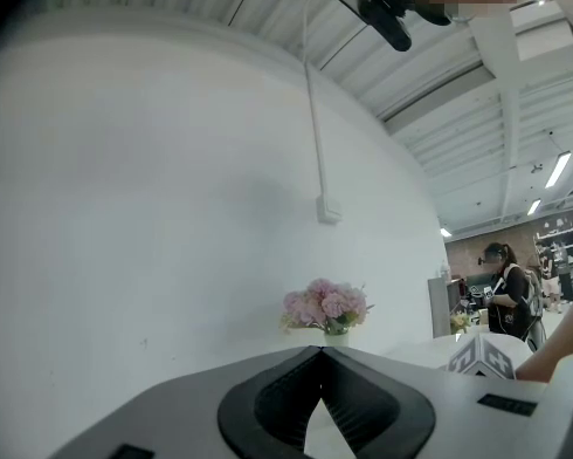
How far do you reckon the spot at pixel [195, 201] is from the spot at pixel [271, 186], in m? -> Around 0.229 m, point to point.
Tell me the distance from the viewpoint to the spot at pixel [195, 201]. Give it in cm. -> That's 43.3 cm.
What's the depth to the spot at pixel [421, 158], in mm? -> It's about 1984 mm away.
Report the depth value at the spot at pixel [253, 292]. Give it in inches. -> About 16.8 in.
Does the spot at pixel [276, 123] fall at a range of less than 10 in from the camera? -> no
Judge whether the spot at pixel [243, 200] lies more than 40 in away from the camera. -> no
